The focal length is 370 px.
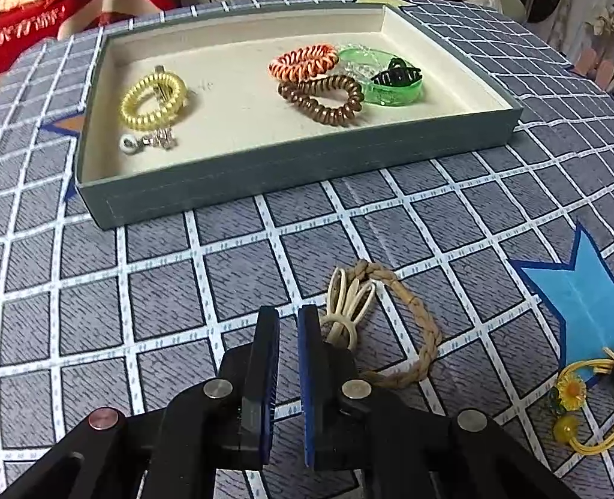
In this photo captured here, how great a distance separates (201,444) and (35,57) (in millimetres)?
461

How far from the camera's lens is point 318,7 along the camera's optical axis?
12.21 inches

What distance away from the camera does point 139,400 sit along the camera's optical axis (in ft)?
0.43

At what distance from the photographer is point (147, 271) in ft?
0.55

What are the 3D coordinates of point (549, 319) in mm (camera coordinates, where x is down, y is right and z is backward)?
(40, 130, -165)

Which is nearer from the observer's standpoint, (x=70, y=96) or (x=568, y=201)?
(x=568, y=201)

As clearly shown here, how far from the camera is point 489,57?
35.2 centimetres

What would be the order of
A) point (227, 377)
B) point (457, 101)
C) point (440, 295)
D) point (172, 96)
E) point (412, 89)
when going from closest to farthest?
point (227, 377) → point (440, 295) → point (172, 96) → point (412, 89) → point (457, 101)

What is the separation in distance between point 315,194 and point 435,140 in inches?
3.32

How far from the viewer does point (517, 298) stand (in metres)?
0.17

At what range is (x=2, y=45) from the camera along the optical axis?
60.3 centimetres

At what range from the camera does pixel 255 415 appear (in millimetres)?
73

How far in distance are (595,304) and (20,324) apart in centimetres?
31.5

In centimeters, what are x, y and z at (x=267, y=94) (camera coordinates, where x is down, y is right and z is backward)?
(-11.4, -2.9, -25.4)

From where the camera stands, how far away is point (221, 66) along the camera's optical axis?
10.99 inches

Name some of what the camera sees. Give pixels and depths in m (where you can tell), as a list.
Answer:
- grey-green tray (296,171): 0.195 m
- yellow coil tie (153,102)
- braided tan bracelet (410,321)
- green bangle (395,97)
- orange coil (302,60)
- brown coil (320,99): 0.253 m

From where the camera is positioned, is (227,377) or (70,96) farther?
(70,96)

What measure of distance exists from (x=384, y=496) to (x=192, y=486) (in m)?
0.03
